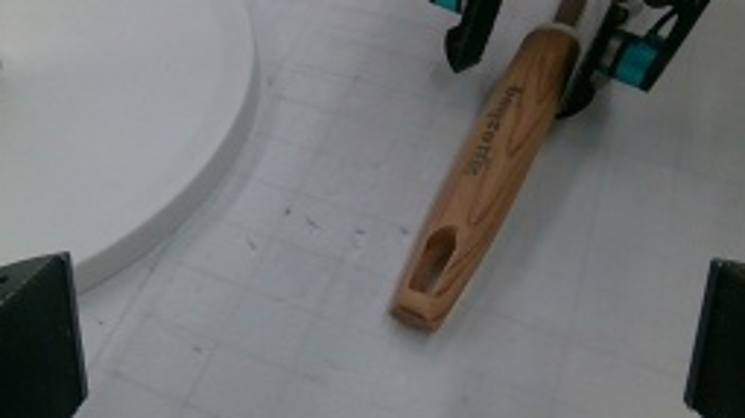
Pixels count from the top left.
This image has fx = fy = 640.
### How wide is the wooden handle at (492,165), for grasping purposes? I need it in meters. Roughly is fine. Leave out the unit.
0.02

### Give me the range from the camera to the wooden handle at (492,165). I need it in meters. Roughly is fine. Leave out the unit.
0.20

